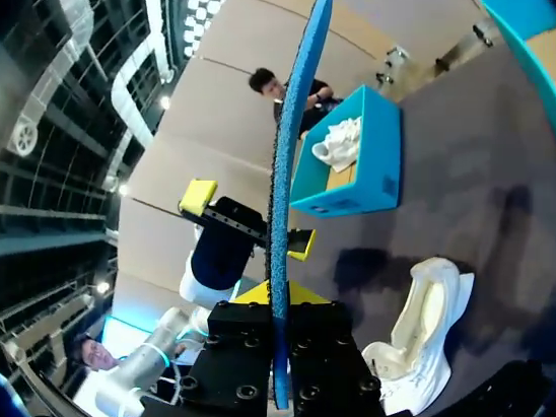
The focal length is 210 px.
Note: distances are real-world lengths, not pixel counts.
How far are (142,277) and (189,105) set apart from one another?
1627 mm

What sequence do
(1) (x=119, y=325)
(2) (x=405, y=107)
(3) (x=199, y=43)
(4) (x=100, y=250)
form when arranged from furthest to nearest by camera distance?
(4) (x=100, y=250) → (3) (x=199, y=43) → (1) (x=119, y=325) → (2) (x=405, y=107)

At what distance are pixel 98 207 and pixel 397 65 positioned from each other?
7.06 meters

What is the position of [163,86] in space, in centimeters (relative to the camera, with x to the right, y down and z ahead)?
(-310.8, -326.2, 449.4)

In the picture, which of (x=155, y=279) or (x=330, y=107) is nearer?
(x=330, y=107)

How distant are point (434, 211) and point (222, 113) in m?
1.82

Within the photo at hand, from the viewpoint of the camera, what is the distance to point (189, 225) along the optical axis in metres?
1.55

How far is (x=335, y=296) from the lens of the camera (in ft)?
1.81

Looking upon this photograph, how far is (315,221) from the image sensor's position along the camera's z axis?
0.82 metres

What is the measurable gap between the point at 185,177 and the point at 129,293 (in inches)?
49.11

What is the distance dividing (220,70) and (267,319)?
82.50 inches

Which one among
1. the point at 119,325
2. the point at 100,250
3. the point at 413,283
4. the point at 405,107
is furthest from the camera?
the point at 100,250

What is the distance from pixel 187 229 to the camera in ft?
5.12

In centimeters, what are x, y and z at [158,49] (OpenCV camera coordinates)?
(-282.0, -369.3, 336.8)

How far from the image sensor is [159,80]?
14.380 feet

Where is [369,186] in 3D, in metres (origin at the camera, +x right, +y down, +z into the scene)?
(0.193, -0.046, 0.419)

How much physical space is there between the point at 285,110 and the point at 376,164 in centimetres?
42.2

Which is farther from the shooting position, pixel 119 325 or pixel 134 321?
pixel 134 321

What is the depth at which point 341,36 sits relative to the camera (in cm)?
159.4

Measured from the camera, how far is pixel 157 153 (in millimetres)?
1565

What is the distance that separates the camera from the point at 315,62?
0.226 ft

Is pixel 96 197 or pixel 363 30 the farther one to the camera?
pixel 96 197

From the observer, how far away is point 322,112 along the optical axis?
4.793ft
